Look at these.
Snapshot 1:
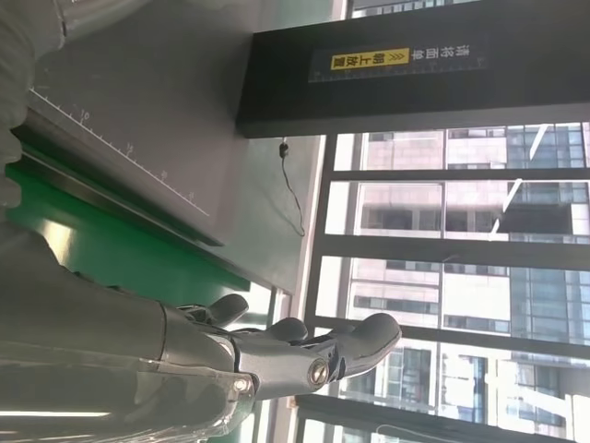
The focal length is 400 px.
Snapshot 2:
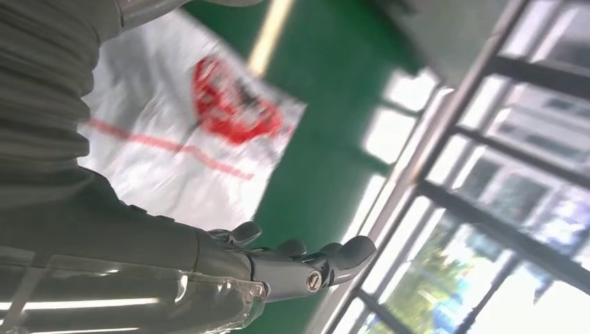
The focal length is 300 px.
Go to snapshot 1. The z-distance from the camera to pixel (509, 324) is 2846 millimetres.
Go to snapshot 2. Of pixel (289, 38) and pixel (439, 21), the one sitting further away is pixel (439, 21).
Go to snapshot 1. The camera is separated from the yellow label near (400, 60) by 454 millimetres.
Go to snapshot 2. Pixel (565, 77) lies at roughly 2526 millimetres from the camera.
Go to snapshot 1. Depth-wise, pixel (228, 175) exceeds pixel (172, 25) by 108 millimetres.
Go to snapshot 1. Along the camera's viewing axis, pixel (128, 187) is 343 millimetres out.
